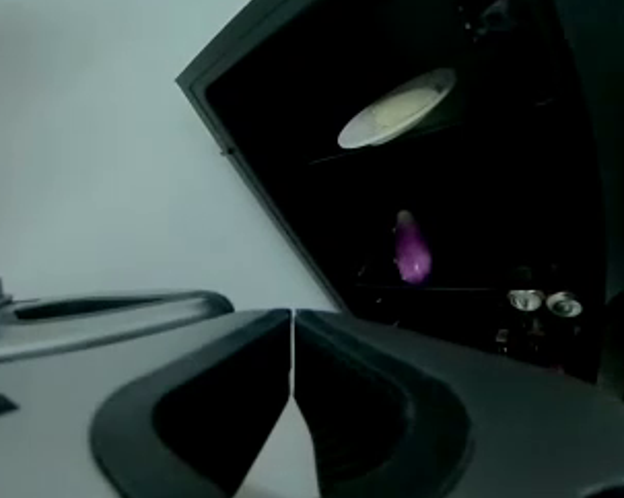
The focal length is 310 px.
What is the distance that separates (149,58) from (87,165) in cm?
19.9

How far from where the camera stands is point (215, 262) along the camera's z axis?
0.488 m

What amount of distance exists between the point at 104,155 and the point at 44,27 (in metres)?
0.211

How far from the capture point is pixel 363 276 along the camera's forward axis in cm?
49.2

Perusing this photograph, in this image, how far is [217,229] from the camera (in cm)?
48.9

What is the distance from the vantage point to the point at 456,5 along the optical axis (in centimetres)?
17.7

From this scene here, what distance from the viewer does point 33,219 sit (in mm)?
303

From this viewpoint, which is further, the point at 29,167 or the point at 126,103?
the point at 126,103

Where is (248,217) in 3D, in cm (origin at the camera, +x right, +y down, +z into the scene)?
(-10.9, -5.3, 52.8)

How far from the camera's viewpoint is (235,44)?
0.784 ft

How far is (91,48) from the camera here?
12.77 inches

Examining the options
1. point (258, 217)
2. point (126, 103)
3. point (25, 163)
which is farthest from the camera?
point (258, 217)

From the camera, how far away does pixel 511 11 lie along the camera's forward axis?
14.7cm

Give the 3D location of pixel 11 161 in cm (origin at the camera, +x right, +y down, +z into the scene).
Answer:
(-36.6, -8.2, 27.6)

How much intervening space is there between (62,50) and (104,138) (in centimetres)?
14.5

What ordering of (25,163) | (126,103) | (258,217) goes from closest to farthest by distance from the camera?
1. (25,163)
2. (126,103)
3. (258,217)

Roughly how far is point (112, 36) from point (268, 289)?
492 millimetres

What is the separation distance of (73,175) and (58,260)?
0.109 m

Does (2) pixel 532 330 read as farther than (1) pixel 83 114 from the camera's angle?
Yes

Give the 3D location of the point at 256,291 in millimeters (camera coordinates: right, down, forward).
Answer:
(-94, 74, 541)

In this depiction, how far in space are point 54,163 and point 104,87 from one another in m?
0.131

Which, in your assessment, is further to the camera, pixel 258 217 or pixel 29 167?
pixel 258 217

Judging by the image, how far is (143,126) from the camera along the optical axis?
39.4cm
